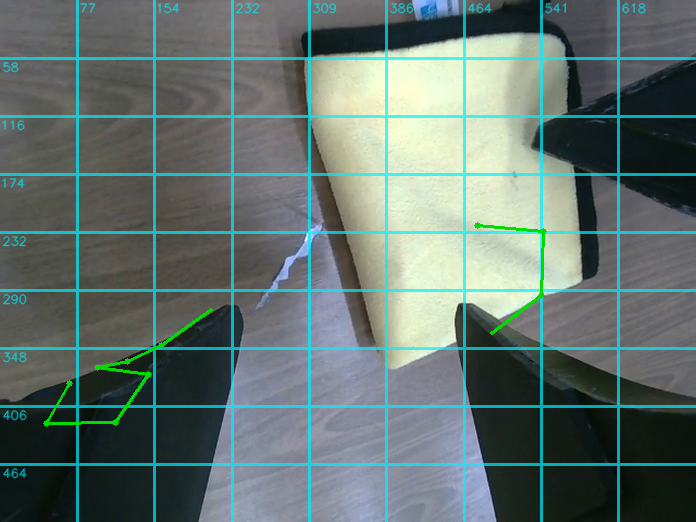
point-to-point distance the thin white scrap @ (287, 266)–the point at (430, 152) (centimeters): 8
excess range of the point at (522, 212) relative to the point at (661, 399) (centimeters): 16
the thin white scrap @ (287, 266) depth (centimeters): 19
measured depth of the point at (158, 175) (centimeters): 17
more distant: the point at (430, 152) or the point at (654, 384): point at (654, 384)
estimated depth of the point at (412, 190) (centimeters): 19
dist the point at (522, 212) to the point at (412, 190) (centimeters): 7
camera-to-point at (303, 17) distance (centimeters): 18
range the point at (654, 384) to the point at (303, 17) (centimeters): 36
